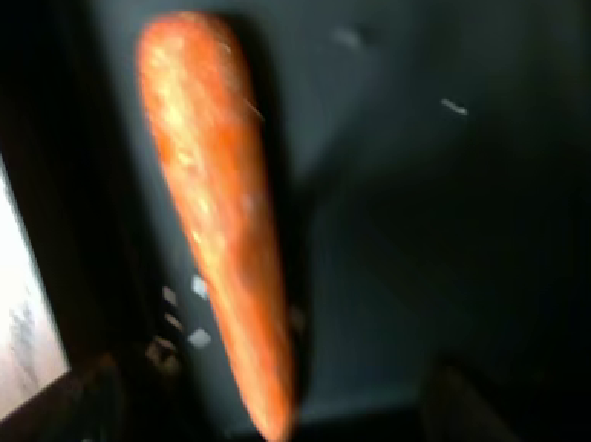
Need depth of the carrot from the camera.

I'd say 0.135 m.

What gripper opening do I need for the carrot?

0.026 m wide.

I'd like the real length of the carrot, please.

Roughly 0.136 m.

